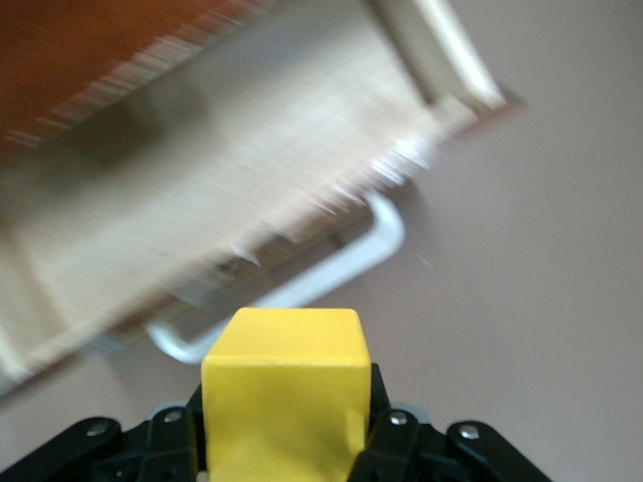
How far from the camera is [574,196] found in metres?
0.386

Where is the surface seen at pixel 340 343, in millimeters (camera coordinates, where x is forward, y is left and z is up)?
(146, -6, -38)

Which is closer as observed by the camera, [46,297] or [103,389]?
[46,297]

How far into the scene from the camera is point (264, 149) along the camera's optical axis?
272 mm

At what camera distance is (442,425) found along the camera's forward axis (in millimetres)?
387

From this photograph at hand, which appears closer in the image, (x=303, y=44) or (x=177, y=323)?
(x=303, y=44)

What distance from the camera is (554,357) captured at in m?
0.385

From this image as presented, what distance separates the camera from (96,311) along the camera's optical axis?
0.896ft

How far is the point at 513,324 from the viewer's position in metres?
0.386

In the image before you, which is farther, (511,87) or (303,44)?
(511,87)

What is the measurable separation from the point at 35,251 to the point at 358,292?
27.0 centimetres

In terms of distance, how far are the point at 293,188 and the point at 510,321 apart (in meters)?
0.266

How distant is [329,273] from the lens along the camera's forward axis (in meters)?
0.385

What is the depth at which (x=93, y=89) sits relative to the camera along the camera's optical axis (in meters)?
0.229

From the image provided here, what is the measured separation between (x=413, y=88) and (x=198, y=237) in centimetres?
18.1

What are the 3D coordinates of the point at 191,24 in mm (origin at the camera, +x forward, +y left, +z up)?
(225, 78, 128)

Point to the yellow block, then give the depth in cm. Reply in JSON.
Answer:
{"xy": [284, 386], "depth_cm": 13.1}

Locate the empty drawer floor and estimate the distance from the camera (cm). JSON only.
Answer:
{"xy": [202, 211], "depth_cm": 27.2}

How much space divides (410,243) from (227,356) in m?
0.288

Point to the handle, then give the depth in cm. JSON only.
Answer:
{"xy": [332, 276], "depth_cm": 38.5}
